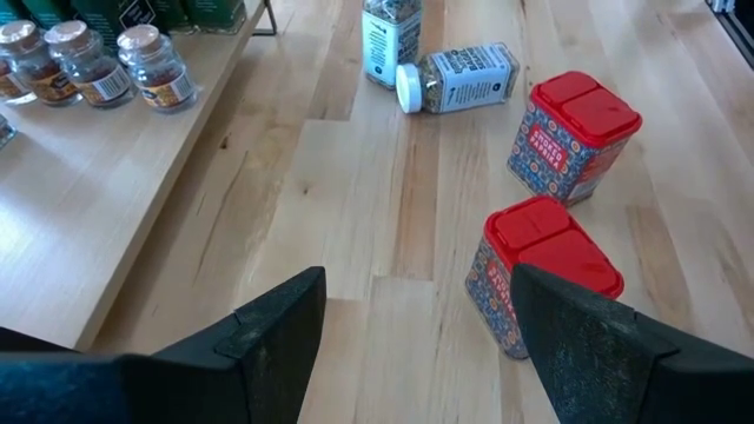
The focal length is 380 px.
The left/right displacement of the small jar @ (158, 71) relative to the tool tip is 7.2 inches to the left.
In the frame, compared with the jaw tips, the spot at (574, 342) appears lower.
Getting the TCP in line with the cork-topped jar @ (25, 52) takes 11.3 inches to the left and 2.9 inches up.
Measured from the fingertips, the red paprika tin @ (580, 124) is 7.9 inches away.
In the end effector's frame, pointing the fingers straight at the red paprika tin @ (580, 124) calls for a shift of 4.7 inches to the right and 1.1 inches up.
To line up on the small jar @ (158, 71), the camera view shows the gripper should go up.
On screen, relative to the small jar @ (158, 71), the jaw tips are lower.
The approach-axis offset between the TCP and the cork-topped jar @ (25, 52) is 8.8 inches.
